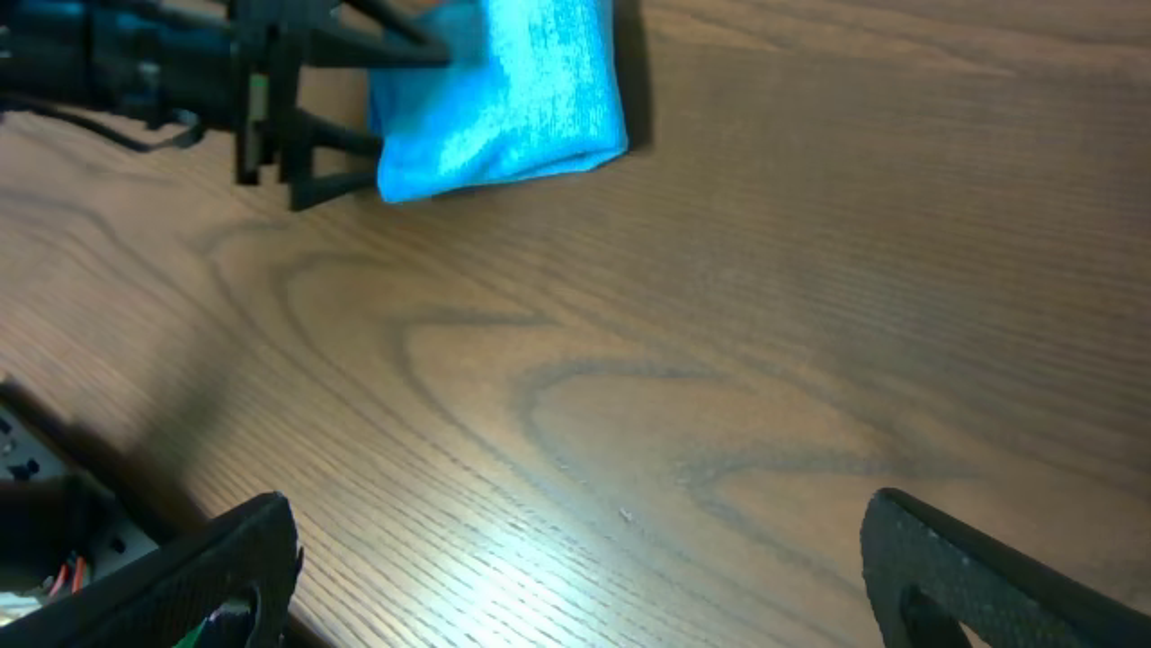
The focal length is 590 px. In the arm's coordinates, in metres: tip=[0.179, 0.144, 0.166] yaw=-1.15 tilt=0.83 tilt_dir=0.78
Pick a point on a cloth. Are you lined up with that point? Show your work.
Cloth: pixel (500, 117)
Where the gripper would land if it went straight down: (719, 531)
Offset right in the picture ~ -0.095 m
Offset up in the picture ~ 0.212 m
Picture right, in the arm's axes = (cos(yaw), sin(yaw)) = (cos(-1.15), sin(-1.15)) = (0.408, -0.913)
Picture up, in the arm's axes = (-sin(yaw), cos(yaw)) = (0.913, 0.408)
Move = offset right * picture right + offset up * picture up = -0.095 * (0.408, -0.913) + 0.212 * (0.913, 0.408) = (0.155, 0.173) m
Target = tip + move = (0.179, 0.144) + (0.155, 0.173) = (0.334, 0.317) m
Length of the move = sqrt(0.155**2 + 0.173**2) = 0.232 m
Lined up (within 0.02 m)? 0.232 >= 0.02, so no
